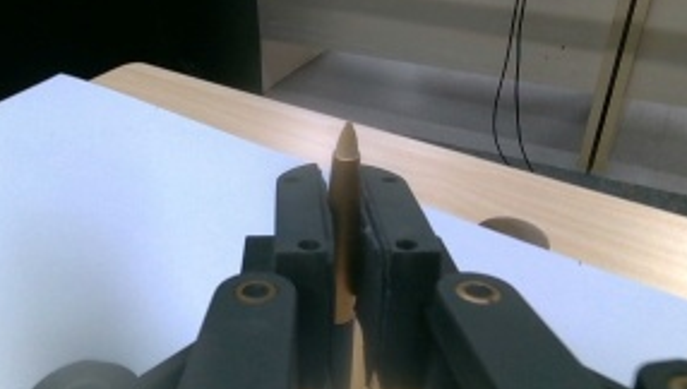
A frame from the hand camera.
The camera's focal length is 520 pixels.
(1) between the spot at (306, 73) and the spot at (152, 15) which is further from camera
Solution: The spot at (306, 73).
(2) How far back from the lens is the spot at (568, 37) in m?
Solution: 1.31 m.
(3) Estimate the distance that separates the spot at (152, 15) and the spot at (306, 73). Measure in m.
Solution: 0.80 m.
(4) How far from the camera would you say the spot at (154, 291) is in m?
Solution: 0.32 m.
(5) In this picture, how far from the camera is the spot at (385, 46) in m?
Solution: 1.58 m.
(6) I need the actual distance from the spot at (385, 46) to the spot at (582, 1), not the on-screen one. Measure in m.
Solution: 0.54 m.
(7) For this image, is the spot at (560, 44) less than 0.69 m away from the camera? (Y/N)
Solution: N.
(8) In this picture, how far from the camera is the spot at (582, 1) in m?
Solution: 1.25 m.
